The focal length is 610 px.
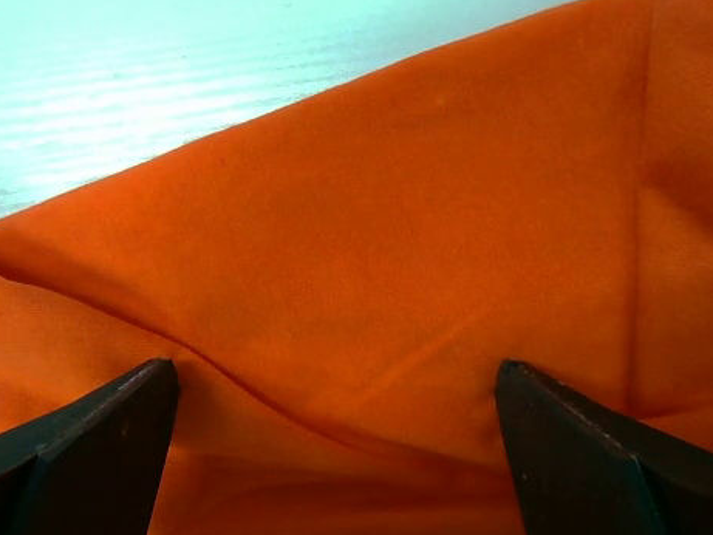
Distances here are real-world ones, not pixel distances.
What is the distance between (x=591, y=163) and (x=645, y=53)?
2.7cm

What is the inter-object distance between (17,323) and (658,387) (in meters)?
0.148

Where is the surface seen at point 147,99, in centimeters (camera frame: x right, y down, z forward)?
(-5.4, -4.4, 15.8)

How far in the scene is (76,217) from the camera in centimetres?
14.8

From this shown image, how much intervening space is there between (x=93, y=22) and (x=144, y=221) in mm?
57

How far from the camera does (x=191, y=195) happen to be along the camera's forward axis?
0.484 ft

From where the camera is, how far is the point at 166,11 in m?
0.157

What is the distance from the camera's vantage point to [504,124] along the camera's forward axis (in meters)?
0.146

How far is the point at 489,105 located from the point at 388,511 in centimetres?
9.8

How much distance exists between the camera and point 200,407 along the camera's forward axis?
0.467 ft

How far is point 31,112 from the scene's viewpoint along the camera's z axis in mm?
160

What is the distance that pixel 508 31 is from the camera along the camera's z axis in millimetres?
145

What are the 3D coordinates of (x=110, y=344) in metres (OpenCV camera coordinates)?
(-0.058, 0.018, 0.141)

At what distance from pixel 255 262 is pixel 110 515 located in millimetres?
64

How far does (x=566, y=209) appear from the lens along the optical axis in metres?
0.145

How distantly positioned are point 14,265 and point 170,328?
0.043m

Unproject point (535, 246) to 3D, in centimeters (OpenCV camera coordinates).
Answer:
(4.2, -0.5, 14.6)

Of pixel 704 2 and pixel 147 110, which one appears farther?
pixel 147 110

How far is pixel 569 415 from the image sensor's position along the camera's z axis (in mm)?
103

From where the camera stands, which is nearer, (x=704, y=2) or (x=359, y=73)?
(x=704, y=2)
